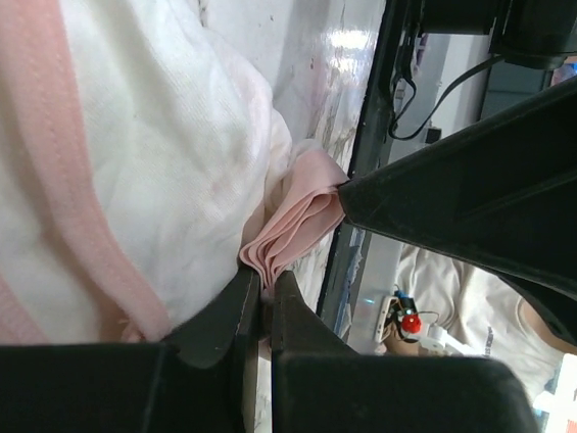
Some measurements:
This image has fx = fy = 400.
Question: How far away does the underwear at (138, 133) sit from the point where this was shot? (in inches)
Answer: 3.0 in

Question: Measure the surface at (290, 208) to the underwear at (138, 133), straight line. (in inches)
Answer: 2.5 in

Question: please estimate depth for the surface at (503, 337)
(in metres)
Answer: 1.121 m

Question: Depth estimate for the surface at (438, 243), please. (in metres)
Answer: 0.122 m

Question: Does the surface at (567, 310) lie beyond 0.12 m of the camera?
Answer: yes

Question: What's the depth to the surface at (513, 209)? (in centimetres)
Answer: 11.7 cm

